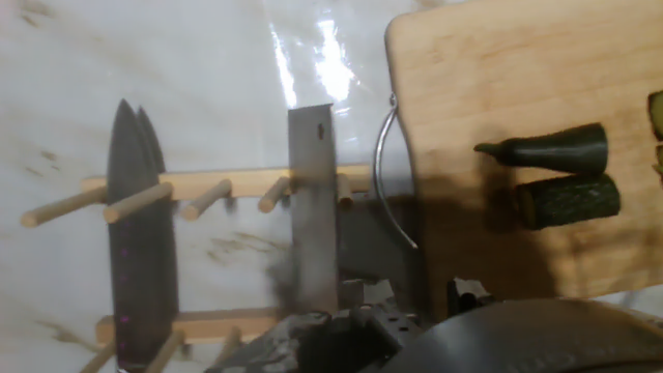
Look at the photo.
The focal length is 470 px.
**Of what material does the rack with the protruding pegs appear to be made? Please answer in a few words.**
Light-coloured wood

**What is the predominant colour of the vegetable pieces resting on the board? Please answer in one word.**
Green

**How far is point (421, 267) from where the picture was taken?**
approx. 371 mm

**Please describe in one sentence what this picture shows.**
The picture shows a pegged wooden rack holding dark pointed blades and a broad rectangular blade on a pale, glossy surface, beside a cutting board bearing cut green vegetable pieces, with part of the gripper visible at the bottom edge.

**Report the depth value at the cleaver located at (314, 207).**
approx. 308 mm

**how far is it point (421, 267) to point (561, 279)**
approx. 107 mm

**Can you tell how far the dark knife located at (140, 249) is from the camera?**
approx. 330 mm

